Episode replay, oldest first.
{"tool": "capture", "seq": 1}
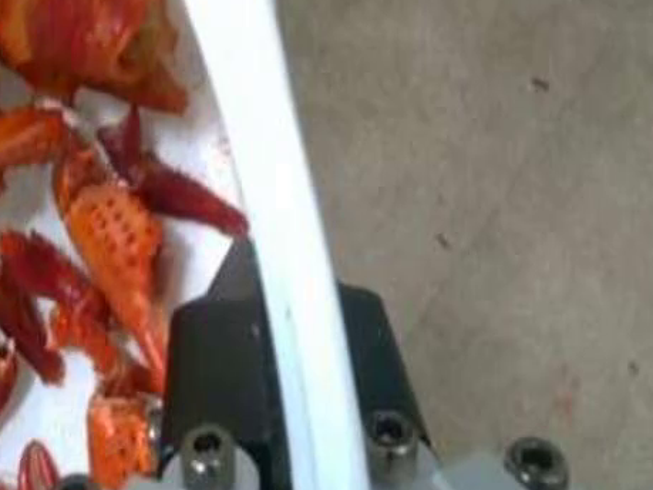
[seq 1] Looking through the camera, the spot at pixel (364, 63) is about 30.1 in away.
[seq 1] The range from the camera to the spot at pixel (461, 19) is 29.5 in.
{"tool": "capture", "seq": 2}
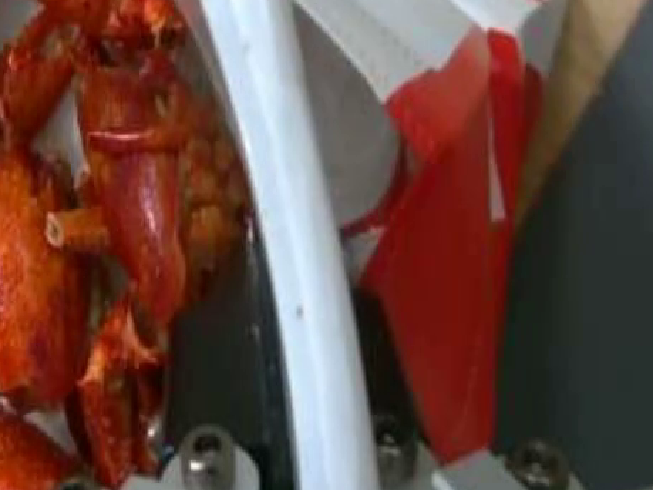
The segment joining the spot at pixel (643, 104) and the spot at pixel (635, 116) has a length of 0.2 in.
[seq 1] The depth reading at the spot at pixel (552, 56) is 29.4 in.
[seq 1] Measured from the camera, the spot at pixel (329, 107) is 30.4 in away.
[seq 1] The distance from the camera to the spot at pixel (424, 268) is 30.6 in.
